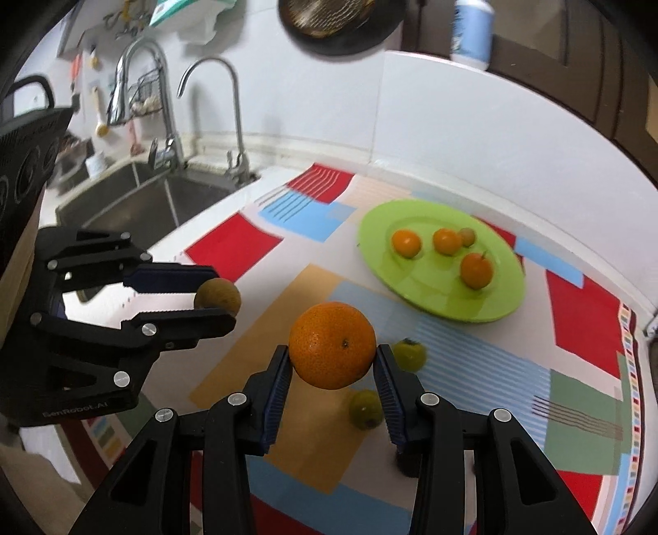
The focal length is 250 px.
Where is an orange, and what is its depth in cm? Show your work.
Position in the image: (332, 344)
Endpoints: (288, 345), (376, 345)
Size in pixels = 376 - 288 = 88 px
True size ≈ 3.7 cm
Distance = focal length · true size / size in pixels = 250 · 3.7 / 88 = 10.5 cm
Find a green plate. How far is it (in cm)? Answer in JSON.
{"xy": [428, 279], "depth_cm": 26.0}
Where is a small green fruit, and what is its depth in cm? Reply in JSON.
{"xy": [410, 353], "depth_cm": 17.8}
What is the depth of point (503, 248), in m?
0.290
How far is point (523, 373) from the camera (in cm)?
18.6
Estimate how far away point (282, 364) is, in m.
0.098
